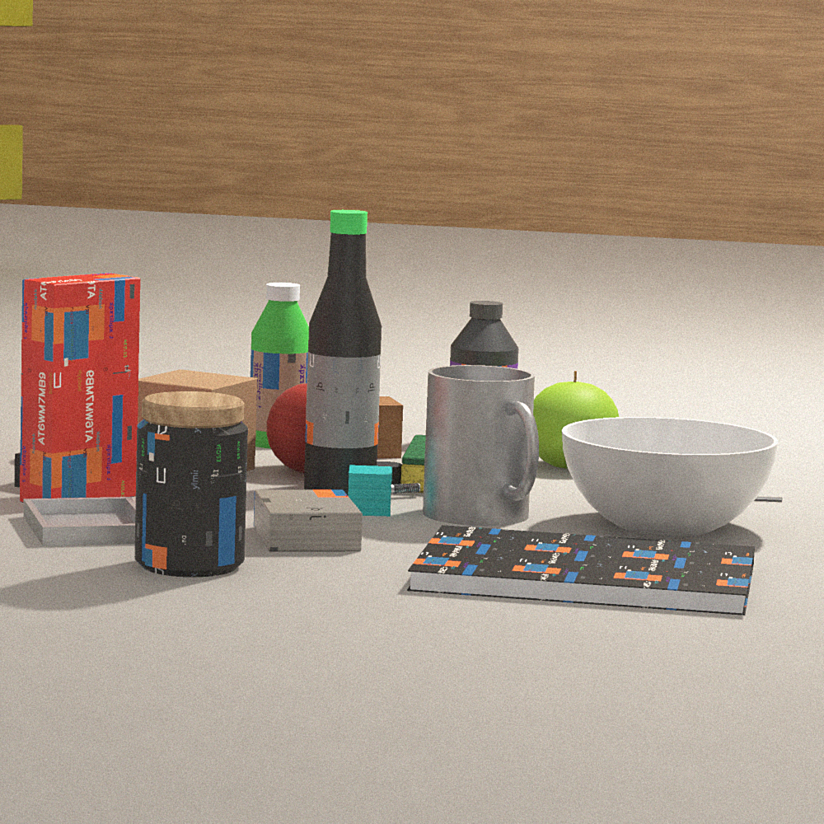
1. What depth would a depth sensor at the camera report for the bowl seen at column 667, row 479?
2.0 m
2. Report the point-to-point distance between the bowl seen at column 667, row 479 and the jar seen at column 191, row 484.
0.4 m
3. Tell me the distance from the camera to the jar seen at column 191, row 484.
1.9 m
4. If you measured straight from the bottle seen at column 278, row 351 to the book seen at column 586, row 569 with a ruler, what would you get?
0.6 m
